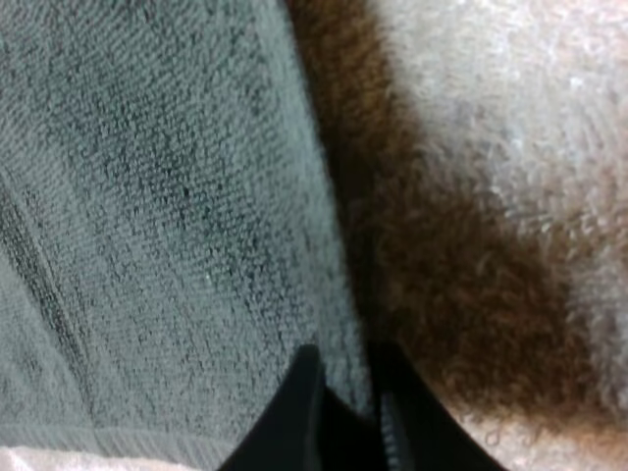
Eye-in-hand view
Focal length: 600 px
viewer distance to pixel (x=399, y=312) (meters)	0.112
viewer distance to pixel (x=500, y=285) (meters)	0.108
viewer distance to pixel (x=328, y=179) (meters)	0.109
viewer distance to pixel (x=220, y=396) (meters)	0.154
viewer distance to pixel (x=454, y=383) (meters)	0.120
